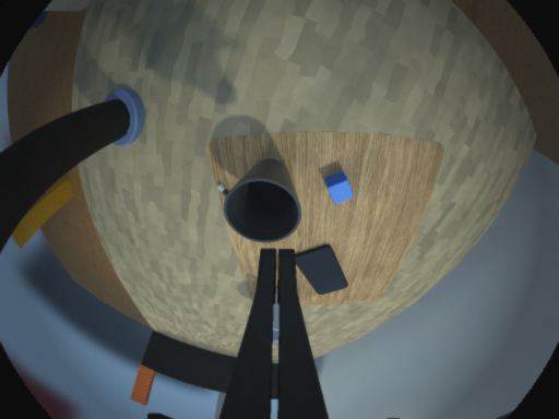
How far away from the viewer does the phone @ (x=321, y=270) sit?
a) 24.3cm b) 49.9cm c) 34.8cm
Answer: c
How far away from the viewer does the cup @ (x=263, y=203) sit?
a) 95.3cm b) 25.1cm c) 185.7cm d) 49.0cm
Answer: b
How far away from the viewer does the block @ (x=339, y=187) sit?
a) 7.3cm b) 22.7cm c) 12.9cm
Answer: b
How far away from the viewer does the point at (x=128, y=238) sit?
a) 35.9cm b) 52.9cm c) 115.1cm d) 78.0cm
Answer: a
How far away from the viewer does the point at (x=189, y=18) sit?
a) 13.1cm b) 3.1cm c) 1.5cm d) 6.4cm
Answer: a
